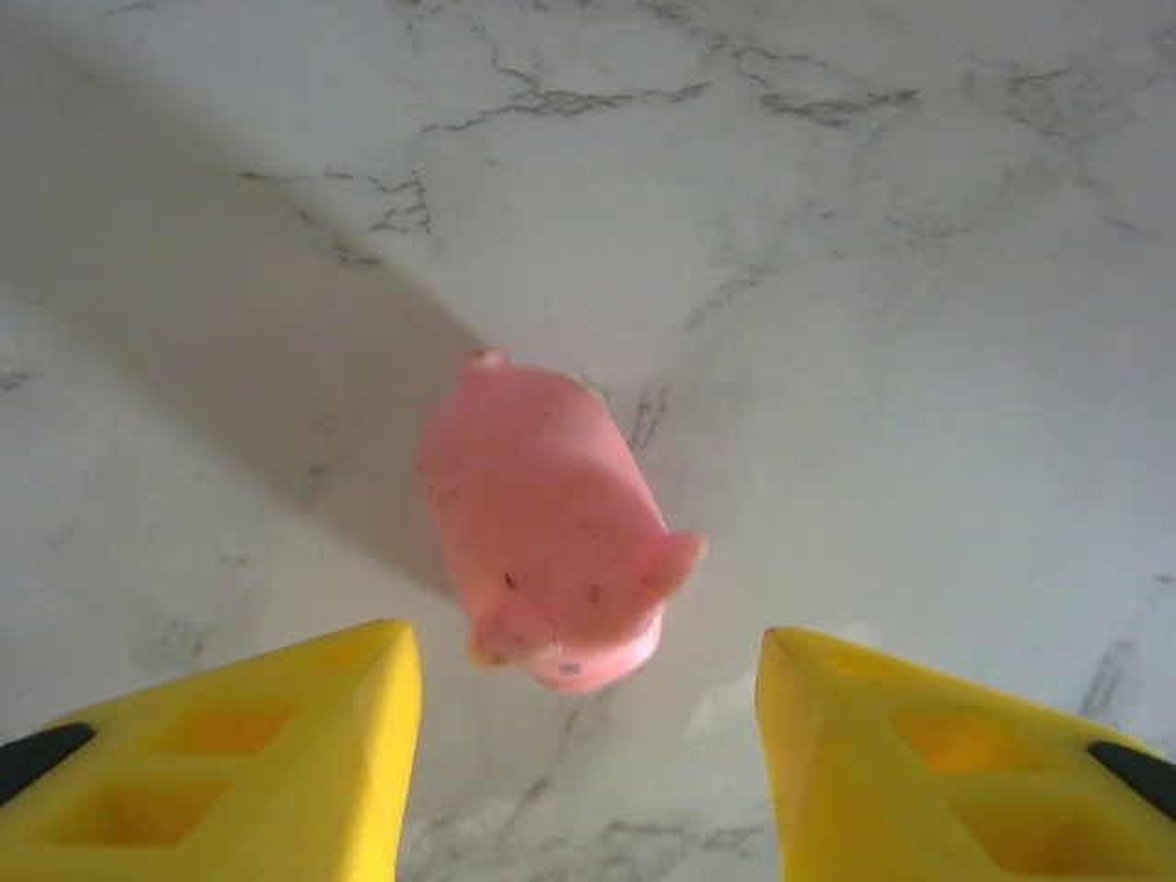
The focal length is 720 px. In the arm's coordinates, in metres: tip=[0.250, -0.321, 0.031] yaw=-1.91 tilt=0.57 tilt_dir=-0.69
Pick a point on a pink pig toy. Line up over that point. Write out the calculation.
Pink pig toy: pixel (565, 565)
Where the gripper would land: (592, 662)
Error right in the picture: about -0.005 m
Error up in the picture: about 0.013 m
Picture right, in the arm's axes = (cos(yaw), sin(yaw)) = (cos(-1.91), sin(-1.91)) = (-0.333, -0.943)
Picture up, in the arm's axes = (-sin(yaw), cos(yaw)) = (0.943, -0.333)
Move = error right * picture right + error up * picture up = -0.005 * (-0.333, -0.943) + 0.013 * (0.943, -0.333) = (0.014, 0.000) m
Target = tip + move = (0.250, -0.321) + (0.014, 0.000) = (0.264, -0.321) m
Distance to move = sqrt(0.014^2 + 0.000^2) = 0.014 m
Lined up already (within 0.02 m)? 0.014 < 0.02, so yes
